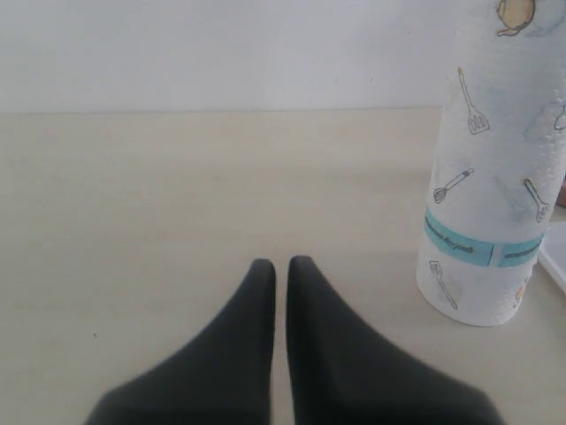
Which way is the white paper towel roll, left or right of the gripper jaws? right
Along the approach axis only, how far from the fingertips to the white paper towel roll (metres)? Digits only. 0.151
